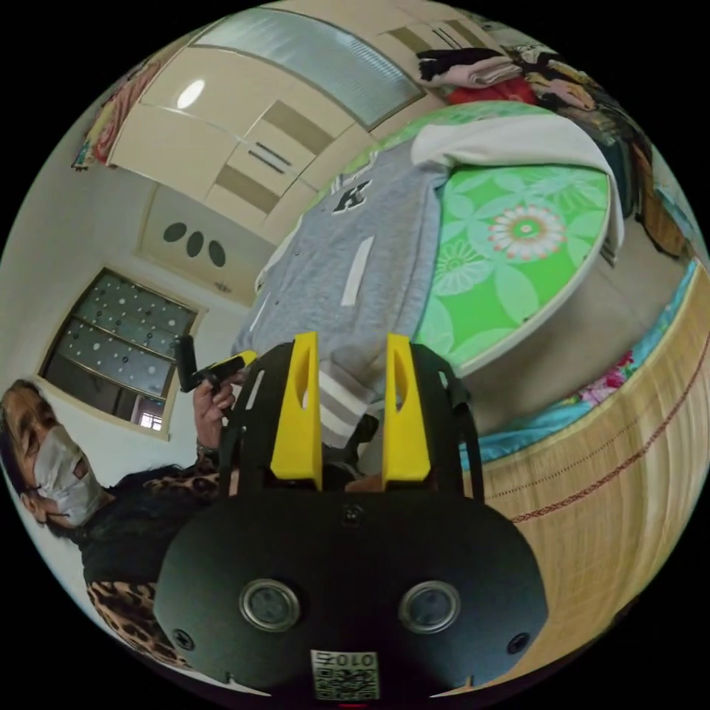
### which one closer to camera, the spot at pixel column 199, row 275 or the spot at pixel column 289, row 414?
the spot at pixel column 289, row 414

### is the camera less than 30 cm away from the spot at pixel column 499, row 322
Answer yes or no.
yes

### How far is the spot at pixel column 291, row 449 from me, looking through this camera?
about 7 cm

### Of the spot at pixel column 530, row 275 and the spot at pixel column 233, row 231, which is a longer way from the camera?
the spot at pixel column 233, row 231

